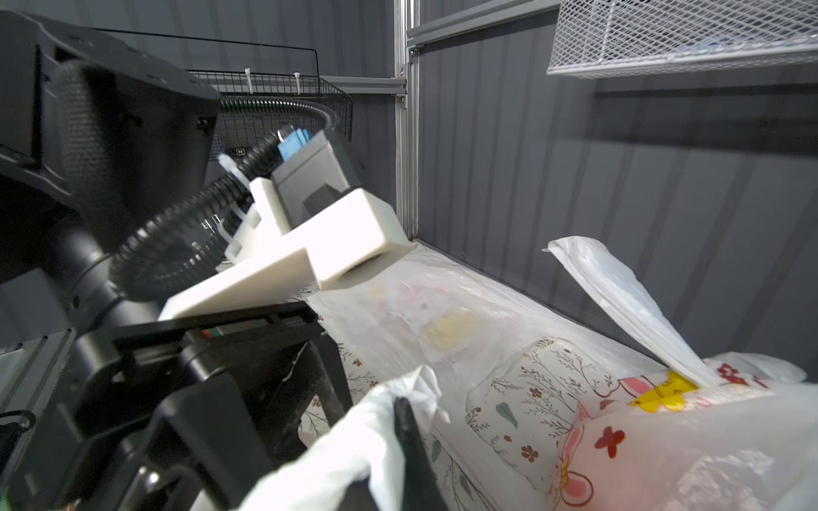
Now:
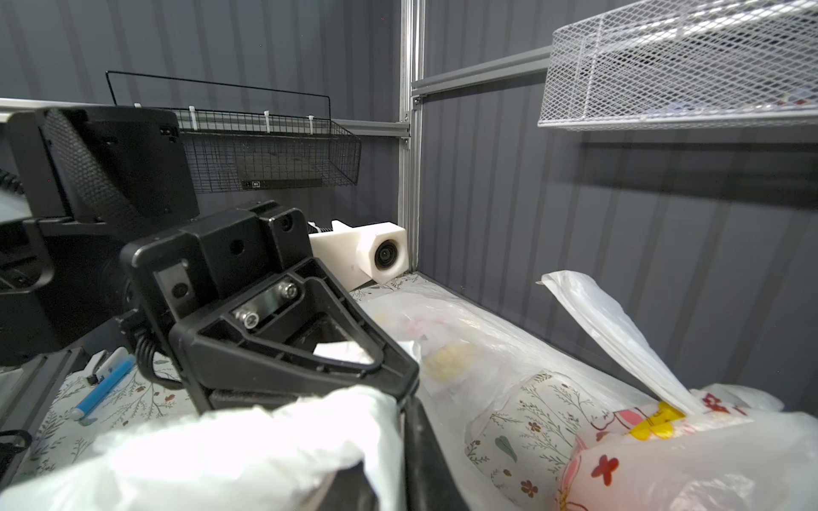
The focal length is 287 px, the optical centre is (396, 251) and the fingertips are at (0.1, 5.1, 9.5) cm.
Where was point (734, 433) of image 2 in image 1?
[753, 406]
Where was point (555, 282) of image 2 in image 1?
[563, 249]
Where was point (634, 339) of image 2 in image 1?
[646, 308]
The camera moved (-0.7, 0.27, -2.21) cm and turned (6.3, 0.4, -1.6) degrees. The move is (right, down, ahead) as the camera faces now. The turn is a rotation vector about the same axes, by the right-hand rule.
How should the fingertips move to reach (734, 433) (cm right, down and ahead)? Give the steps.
In image 1: (753, 406)
Lens distortion: small
Corrected for the turn = (753, 406) rotated by (-6.3, -0.4, 1.6) degrees = (768, 459)
Shift in x = 768 - 734 = 34 px
Pixels from centre = 768 - 396 = 372 px
Depth = (focal length * move right - pixels from centre * move ahead) / shift = (287 * (-0.7) - 372 * (-2.21)) / 34 = (-200.9 - (-822.12)) / 34 = 621.22 / 34 = 18.3 cm
Right of the camera: about 21.6 cm
Down from the camera: about 10.9 cm
Offset = (right, down, depth) - fingertips = (21.6, 10.9, 18.3) - (0.1, 5.1, 9.5) = (21.5, 5.8, 8.8) cm
Is that point where the fingertips would close? no
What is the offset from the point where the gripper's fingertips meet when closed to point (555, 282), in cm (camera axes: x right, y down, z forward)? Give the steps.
In image 1: (563, 249)
Lens distortion: small
Corrected for the turn = (563, 249) rotated by (-6.3, -0.4, 1.6) degrees = (561, 285)
Shift in x = 561 - 555 = 6 px, too small to triangulate
Estimated depth: about 28.0 cm
Right of the camera: about 15.6 cm
Down from the camera: about 2.9 cm
Offset = (right, down, depth) - fingertips = (15.6, 2.9, 28.0) - (0.1, 5.1, 9.5) = (15.5, -2.2, 18.5) cm
Is that point where the fingertips would close? no
